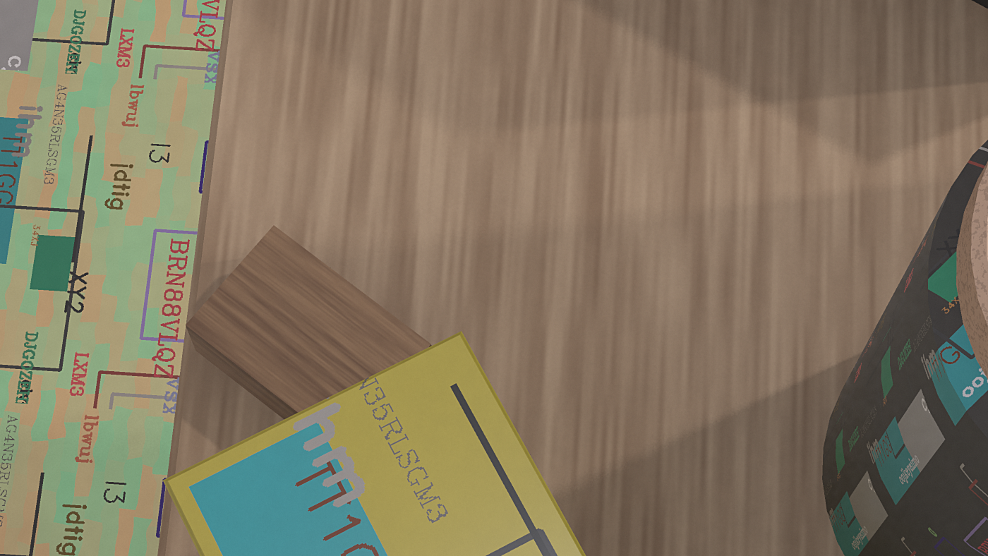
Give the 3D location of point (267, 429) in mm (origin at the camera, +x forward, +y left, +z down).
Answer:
(391, 41, 28)

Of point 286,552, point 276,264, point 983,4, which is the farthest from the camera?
point 983,4

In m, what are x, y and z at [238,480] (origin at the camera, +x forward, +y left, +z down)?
(0.387, 0.046, 0.037)

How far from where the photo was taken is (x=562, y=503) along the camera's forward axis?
460 mm

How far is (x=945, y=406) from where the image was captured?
35.0cm

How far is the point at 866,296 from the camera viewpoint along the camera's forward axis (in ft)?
1.562

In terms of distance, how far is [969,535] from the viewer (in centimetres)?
37.6

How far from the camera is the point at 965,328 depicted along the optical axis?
33.8 cm

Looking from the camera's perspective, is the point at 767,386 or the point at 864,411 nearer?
the point at 864,411

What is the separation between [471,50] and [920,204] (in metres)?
0.109

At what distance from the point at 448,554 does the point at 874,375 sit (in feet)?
0.282

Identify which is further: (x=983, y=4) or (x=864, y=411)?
(x=983, y=4)

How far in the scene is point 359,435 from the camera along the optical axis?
1.280 feet

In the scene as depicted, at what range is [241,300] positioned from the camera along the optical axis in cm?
45.6

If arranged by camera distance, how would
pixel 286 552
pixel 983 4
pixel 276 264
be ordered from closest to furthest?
pixel 286 552, pixel 276 264, pixel 983 4

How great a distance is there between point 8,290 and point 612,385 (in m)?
0.875

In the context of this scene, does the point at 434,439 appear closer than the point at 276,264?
Yes

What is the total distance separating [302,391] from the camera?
450 millimetres

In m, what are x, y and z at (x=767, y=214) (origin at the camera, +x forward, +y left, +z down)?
(0.483, -0.062, -0.014)

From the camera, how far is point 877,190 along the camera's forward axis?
0.485m

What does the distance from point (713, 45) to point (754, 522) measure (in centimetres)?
11.4

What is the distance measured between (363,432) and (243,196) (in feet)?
0.359

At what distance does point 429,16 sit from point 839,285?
4.49 inches
